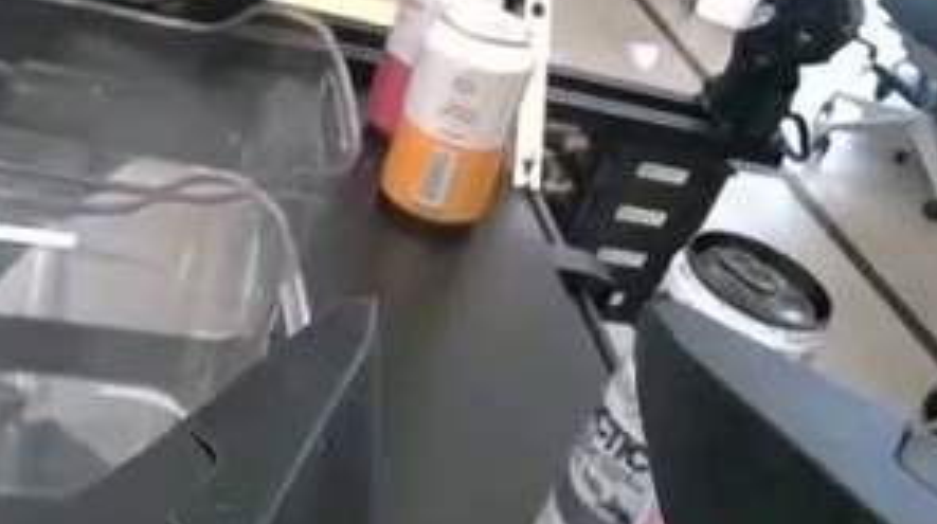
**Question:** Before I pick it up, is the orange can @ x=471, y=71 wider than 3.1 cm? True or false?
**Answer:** true

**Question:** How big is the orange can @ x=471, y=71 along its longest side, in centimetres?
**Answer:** about 14.8 cm

